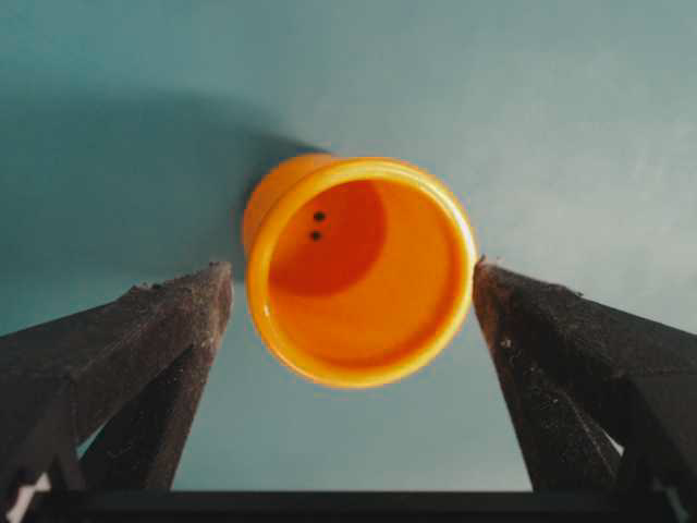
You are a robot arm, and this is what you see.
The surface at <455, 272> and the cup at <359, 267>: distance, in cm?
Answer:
5.5 centimetres
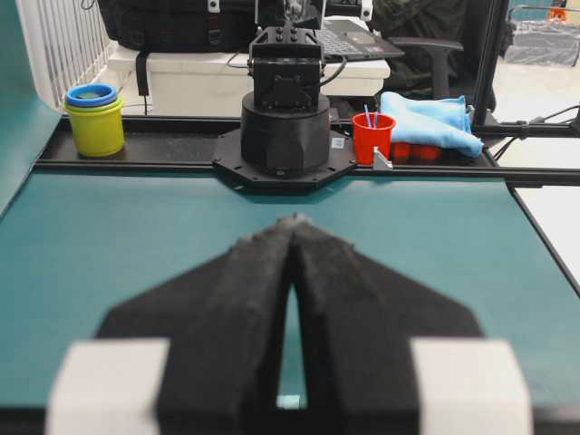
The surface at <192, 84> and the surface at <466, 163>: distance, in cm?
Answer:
63.7 centimetres
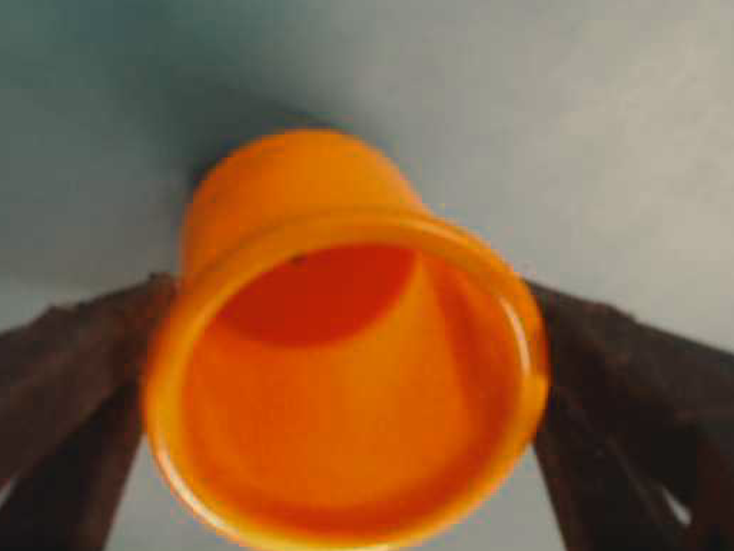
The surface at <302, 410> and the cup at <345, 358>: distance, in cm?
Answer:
2.0 centimetres
